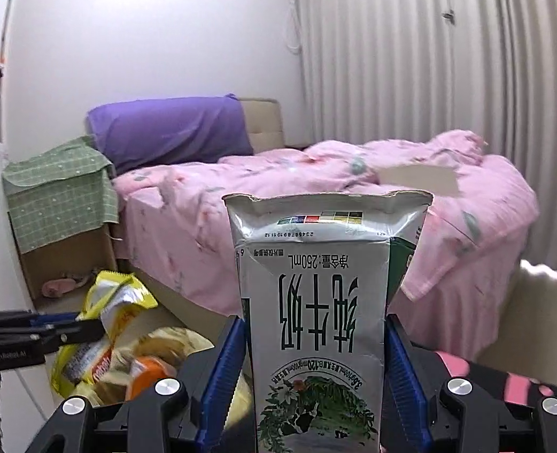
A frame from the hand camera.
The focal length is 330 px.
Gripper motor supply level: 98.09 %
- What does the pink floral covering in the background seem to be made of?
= It seems to be made of soft fabric.
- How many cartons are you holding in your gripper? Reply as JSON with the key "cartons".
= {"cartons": 1}
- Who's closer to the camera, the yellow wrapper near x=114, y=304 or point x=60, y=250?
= yellow wrapper near x=114, y=304
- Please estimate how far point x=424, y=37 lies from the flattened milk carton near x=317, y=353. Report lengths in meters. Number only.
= 2.55
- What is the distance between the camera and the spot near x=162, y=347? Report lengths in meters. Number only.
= 0.47
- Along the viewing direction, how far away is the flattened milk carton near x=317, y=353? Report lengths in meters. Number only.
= 0.11
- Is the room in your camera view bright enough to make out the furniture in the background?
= Yes, the room is lit well enough for the furniture in the background to be made out.
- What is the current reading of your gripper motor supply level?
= My gripper motor supply level reads 98.09 %.
